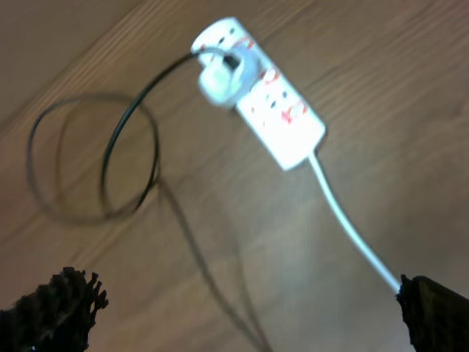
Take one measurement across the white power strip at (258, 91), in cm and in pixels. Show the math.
True span ≈ 6.7 cm
Edge pixels: (237, 108), (281, 74)
Apparent span = sqrt((281 - 237)^2 + (108 - 74)^2) = 56 px
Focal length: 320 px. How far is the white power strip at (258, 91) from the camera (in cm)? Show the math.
Depth = focal length * true span / apparent span = 320 * 6.7 / 56 = 38.3 cm
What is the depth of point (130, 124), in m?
0.45
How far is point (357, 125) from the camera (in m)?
0.37
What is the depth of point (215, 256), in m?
0.40
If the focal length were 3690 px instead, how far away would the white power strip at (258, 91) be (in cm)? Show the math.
Depth = focal length * true span / apparent span = 3690 * 6.7 / 56 = 441.5 cm
